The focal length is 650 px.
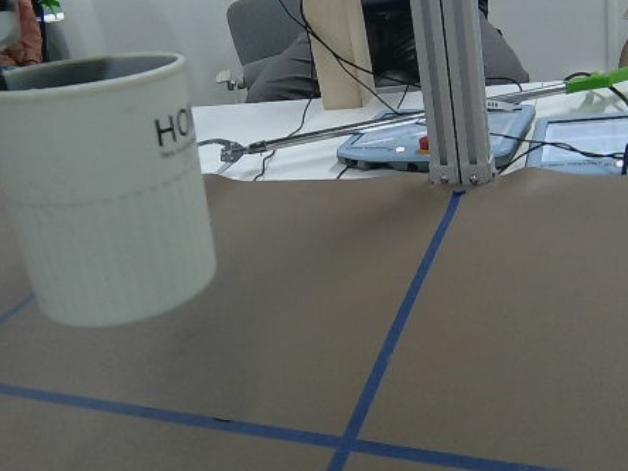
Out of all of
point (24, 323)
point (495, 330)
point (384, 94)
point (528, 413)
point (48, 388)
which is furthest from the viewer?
point (384, 94)

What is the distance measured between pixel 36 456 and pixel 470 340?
12.51 inches

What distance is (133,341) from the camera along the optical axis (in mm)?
577

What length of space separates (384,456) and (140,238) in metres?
0.225

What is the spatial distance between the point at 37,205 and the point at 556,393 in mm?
329

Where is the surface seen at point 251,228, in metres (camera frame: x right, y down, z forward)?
(-0.069, -0.008, 0.730)

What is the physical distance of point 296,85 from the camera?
159.5cm

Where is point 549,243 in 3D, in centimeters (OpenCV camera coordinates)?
(21.1, 0.8, 57.6)

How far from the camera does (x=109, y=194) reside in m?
0.253

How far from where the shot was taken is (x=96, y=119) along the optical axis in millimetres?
241

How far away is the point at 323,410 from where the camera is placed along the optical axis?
453 millimetres

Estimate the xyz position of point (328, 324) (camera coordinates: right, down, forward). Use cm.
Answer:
(1.2, 7.3, 54.0)

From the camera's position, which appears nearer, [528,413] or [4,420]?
[528,413]

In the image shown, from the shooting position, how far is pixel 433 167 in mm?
711

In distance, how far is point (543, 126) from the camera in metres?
1.019

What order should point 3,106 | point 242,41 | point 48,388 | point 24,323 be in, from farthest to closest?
point 242,41 > point 24,323 > point 48,388 > point 3,106

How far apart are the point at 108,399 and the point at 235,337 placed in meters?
0.107

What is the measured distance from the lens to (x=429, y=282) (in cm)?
56.4

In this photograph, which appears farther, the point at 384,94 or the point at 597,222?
the point at 384,94

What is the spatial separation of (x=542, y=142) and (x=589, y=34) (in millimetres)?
1646

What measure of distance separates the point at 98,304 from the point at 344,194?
509 millimetres

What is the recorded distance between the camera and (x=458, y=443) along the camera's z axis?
0.401m

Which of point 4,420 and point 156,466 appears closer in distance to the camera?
point 156,466
